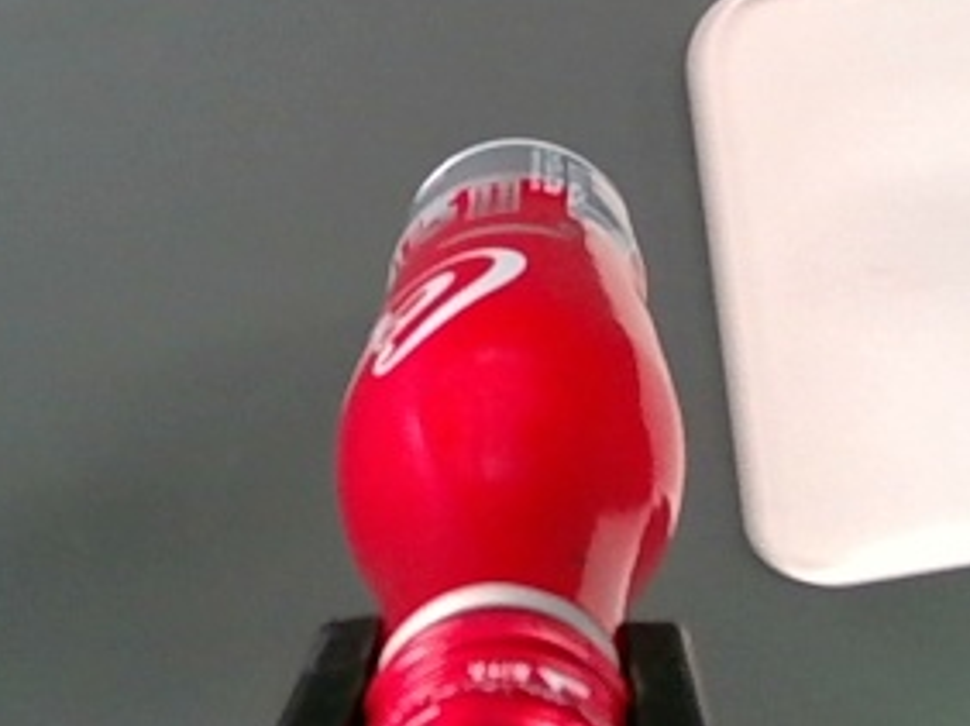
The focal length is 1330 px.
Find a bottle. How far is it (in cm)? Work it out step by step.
Pixel: (507, 452)
Opposite edges: (349, 536), (669, 536)
Span in pixels = 669 - 349 = 320 px
Actual span: about 4.7 cm
Distance from the camera = focal length * actual span / span in pixels = 1330 * 4.7 / 320 = 19.5 cm
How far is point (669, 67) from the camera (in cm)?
53.9
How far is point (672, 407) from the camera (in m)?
0.216
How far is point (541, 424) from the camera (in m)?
0.187
